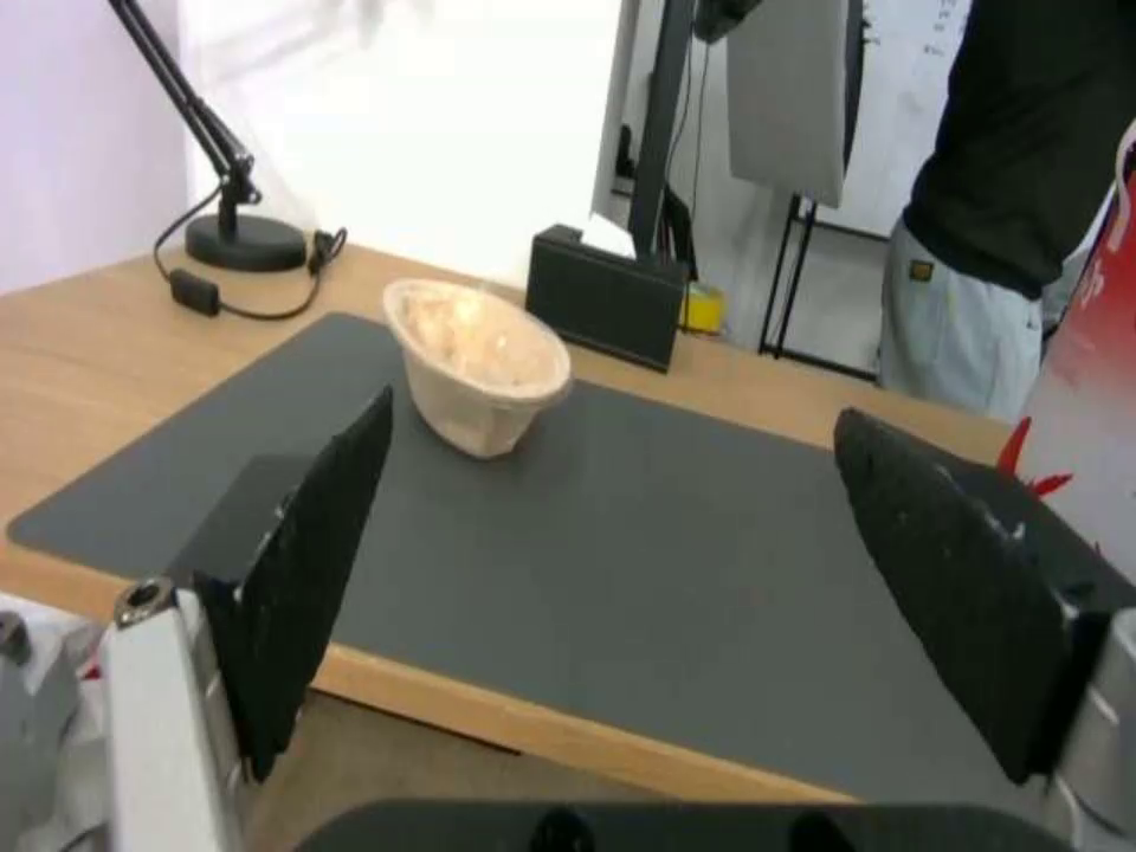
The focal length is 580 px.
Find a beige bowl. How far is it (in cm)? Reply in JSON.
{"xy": [471, 386], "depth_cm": 41.7}
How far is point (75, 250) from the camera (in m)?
0.914
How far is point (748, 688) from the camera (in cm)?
34.6
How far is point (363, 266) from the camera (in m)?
0.841
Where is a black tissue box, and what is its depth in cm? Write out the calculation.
Position in the image: (610, 303)
Edges: (529, 271), (677, 320)
Span in pixels = √((677 − 529)² + (320 − 271)²) = 156 px
Real span ≈ 19.5 cm
Depth = focal length × real span / span in pixels = 580 × 19.5 / 156 = 72.5 cm
